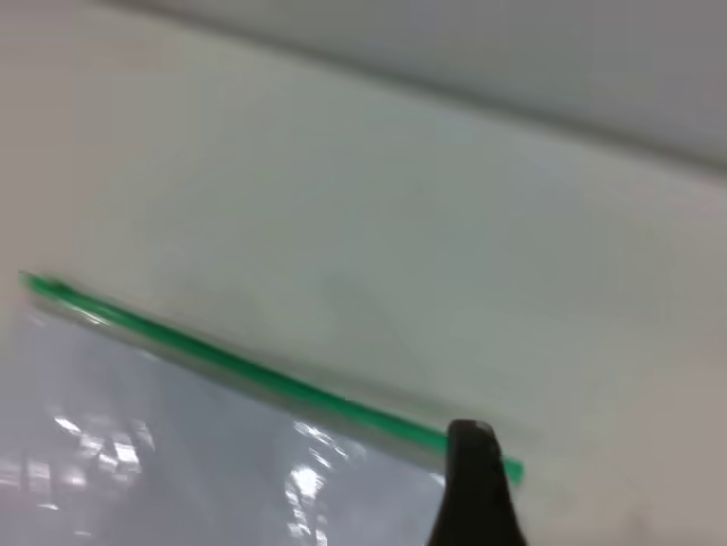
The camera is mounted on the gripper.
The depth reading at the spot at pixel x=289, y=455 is 14.8 inches.
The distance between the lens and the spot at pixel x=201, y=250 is 17.0 inches.
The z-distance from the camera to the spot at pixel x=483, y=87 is 18.7 inches.
